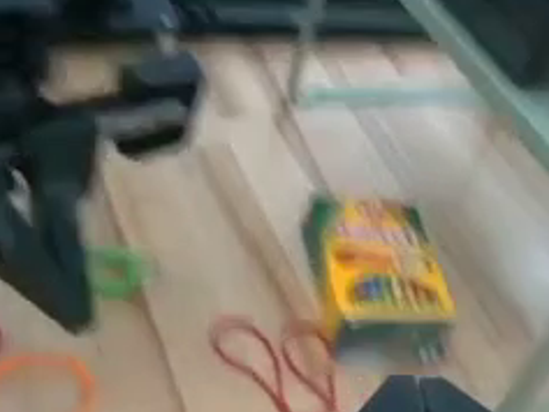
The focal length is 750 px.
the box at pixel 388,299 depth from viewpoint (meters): 0.43
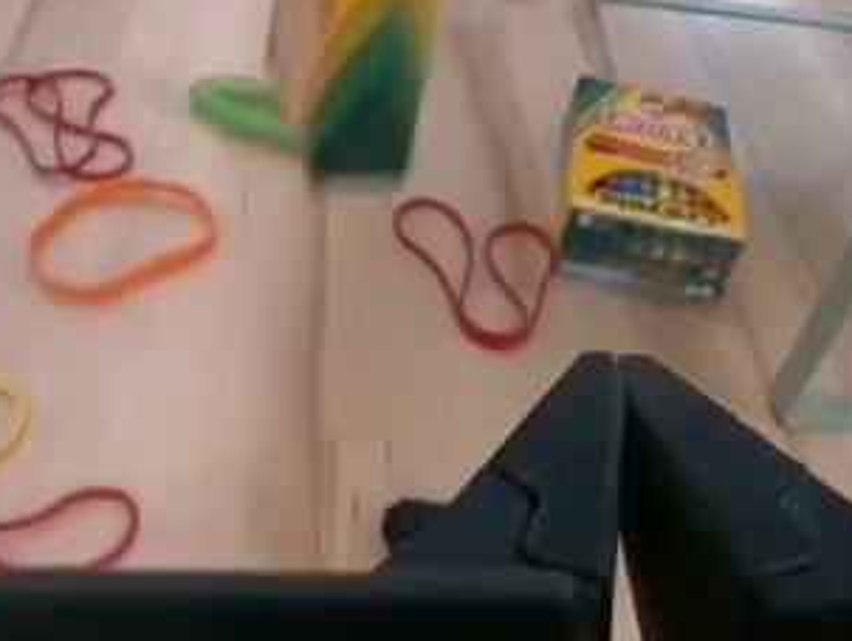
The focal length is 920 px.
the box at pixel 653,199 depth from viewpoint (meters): 0.37
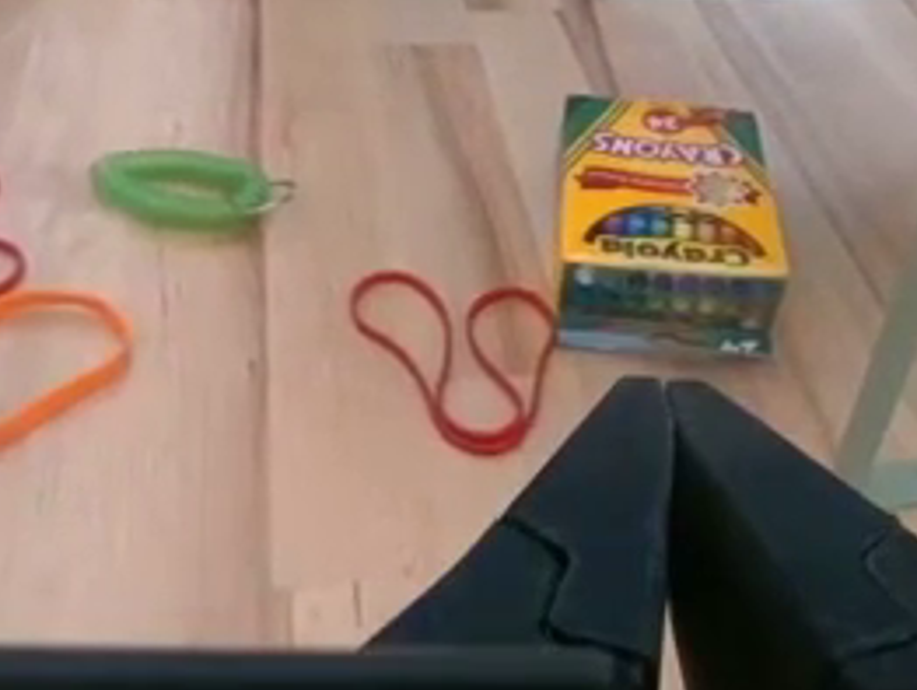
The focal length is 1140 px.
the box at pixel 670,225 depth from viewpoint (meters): 0.37
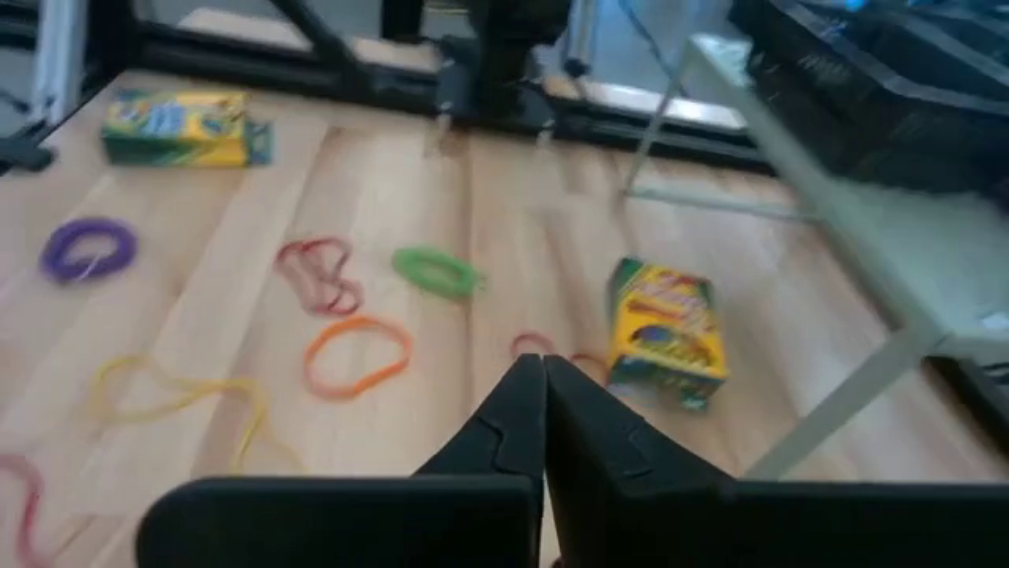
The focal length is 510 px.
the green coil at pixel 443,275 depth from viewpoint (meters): 0.37
